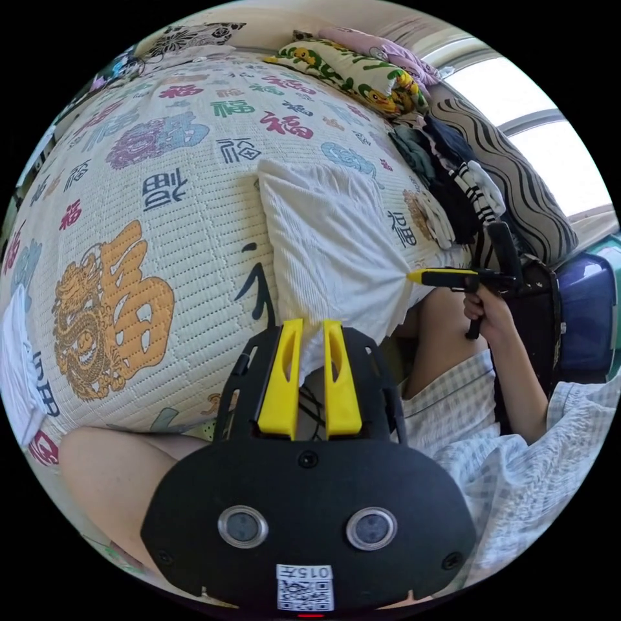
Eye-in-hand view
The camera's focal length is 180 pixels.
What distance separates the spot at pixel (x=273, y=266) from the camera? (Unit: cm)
18.1
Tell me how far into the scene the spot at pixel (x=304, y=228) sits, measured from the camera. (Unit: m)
0.188
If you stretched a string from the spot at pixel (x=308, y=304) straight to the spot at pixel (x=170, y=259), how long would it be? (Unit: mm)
141
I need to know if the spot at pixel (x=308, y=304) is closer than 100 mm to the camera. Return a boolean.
false
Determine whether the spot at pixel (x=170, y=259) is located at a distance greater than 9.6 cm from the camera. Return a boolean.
true
